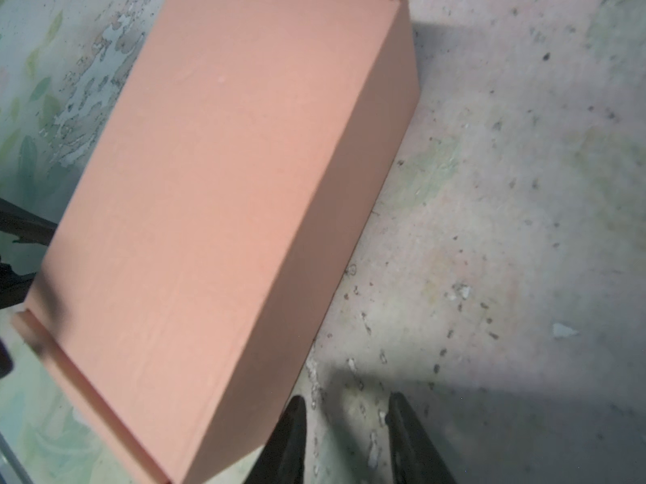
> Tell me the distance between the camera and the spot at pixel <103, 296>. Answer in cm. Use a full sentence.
The z-distance from the camera to the spot at pixel <103, 296> is 10.2 cm.
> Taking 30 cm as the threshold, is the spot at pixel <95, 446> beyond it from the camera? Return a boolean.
False
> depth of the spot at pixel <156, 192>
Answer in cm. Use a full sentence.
The picture puts the spot at pixel <156, 192> at a depth of 10.4 cm.
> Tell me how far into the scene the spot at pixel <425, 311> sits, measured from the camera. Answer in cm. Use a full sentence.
The z-distance from the camera to the spot at pixel <425, 311> is 9.7 cm.
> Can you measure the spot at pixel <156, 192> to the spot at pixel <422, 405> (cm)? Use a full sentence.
The spot at pixel <156, 192> and the spot at pixel <422, 405> are 11.8 cm apart.
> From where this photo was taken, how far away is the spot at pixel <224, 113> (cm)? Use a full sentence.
From the viewpoint of this photo, the spot at pixel <224, 113> is 9.9 cm away.
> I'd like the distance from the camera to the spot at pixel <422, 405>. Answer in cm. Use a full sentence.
From where the picture was taken, the spot at pixel <422, 405> is about 9.1 cm away.
